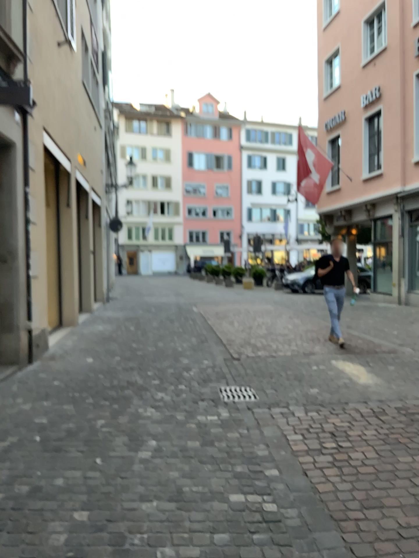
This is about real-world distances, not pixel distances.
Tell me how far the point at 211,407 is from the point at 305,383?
1.17 metres

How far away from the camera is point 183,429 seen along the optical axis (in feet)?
11.6

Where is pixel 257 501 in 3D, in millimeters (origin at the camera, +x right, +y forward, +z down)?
(266, 2541, 1243)

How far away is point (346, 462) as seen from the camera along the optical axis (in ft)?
9.78

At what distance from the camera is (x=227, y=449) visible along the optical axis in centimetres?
319

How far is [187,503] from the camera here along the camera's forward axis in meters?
2.49

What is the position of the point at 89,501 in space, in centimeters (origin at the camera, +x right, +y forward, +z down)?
(-63, 248, 121)

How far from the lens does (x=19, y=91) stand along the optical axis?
4535 millimetres

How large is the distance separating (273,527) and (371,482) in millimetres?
745

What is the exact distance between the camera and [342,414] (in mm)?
3846

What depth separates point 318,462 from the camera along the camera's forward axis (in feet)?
9.84

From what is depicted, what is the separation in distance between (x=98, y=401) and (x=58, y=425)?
0.61m

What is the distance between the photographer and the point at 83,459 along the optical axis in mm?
2973

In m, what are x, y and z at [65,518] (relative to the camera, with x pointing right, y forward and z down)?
(-0.71, 2.31, 1.21)

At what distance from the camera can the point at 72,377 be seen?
4930mm
